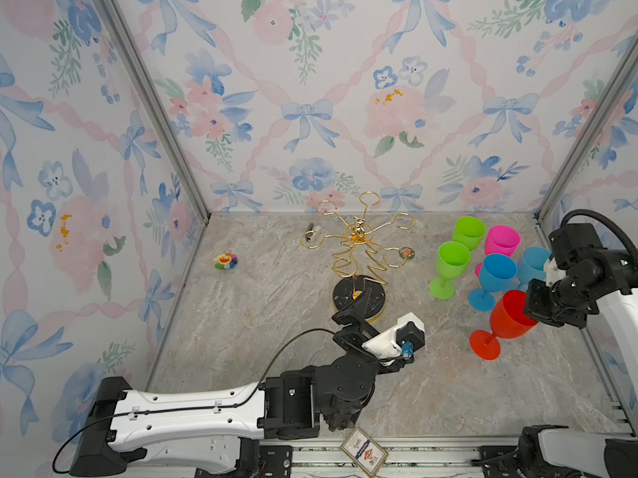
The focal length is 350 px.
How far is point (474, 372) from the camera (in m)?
0.894
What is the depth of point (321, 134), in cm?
103.4
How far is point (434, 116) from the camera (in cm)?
99.2
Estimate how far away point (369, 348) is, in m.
0.525
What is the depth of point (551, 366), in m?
0.899
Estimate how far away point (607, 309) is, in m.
0.473
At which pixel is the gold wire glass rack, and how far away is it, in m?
(365, 266), 0.869 m
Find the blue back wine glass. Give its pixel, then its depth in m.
(498, 273), 0.886 m
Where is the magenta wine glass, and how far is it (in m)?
(500, 239), 1.002 m
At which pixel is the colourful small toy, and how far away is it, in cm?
(227, 260), 108.6 cm
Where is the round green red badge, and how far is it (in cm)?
(408, 254), 112.2 cm
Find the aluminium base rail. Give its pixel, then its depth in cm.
(446, 467), 76.9 cm
